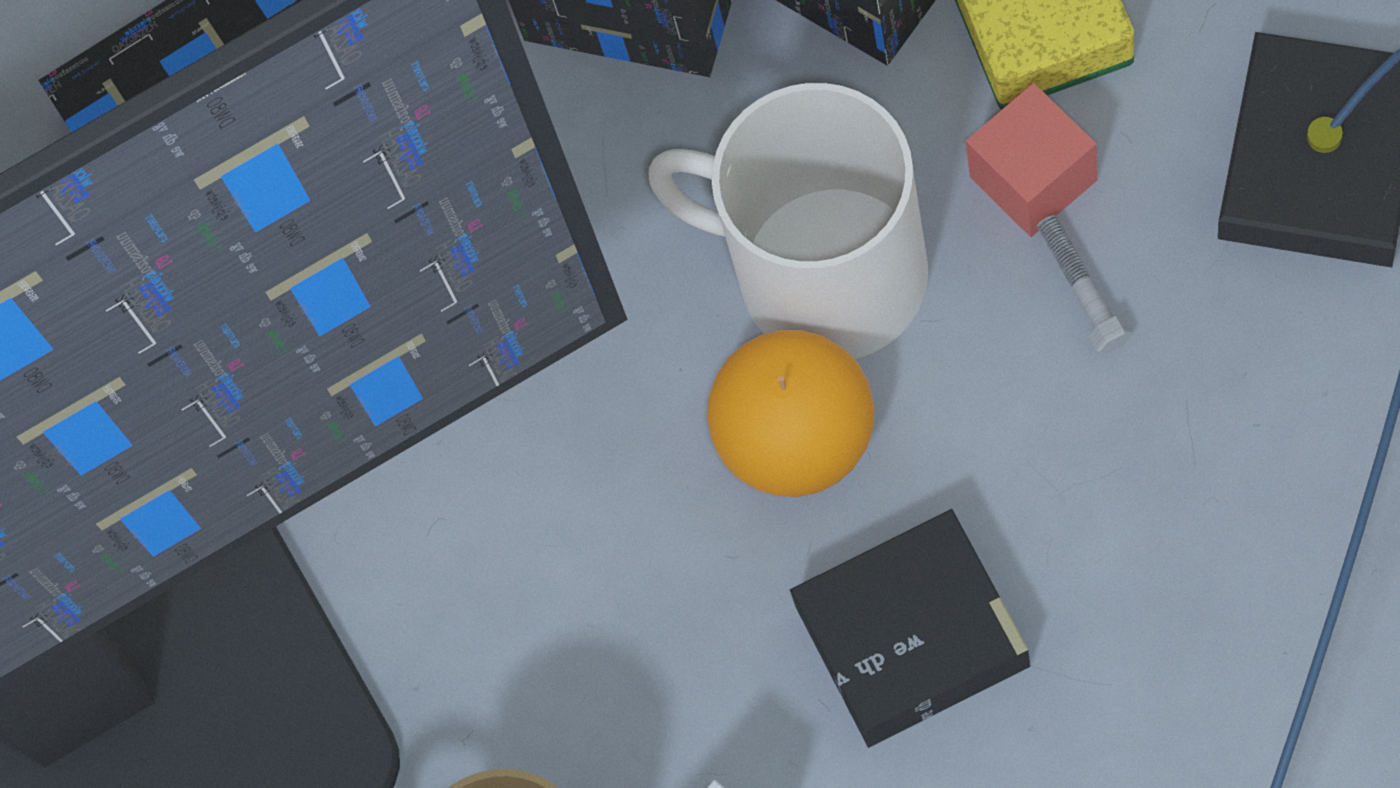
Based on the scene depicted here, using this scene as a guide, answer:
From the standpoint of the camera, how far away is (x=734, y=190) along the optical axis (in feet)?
5.000

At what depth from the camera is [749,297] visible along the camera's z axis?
1.542 meters

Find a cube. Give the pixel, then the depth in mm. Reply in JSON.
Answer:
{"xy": [1032, 159], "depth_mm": 1545}

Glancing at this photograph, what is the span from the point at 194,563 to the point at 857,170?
0.353 meters

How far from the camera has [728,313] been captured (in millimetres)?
1581

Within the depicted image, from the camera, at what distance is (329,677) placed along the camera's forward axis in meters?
1.534

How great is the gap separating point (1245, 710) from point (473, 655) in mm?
332

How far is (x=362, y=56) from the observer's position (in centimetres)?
114.3

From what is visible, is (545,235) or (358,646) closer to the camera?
(545,235)

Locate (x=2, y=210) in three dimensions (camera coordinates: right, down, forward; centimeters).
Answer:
(-21.7, -5.7, 110.6)

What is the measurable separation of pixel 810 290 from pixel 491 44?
0.335m

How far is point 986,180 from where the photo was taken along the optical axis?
1569 mm

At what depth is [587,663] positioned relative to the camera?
5.030ft

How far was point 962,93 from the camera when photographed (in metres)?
1.603

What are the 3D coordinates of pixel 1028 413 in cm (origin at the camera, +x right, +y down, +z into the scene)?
(14.3, 0.9, 154.8)

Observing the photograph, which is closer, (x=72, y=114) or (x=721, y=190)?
(x=721, y=190)

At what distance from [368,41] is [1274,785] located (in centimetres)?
46.2

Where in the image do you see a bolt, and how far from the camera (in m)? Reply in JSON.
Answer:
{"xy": [1085, 289], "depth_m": 1.551}
